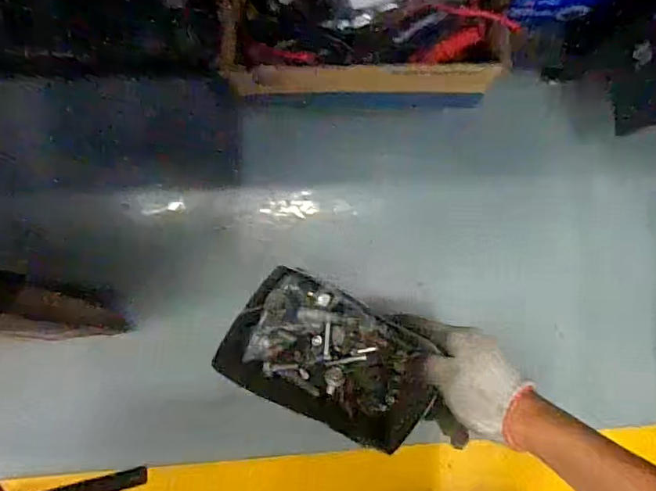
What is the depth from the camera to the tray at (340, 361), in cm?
54.5
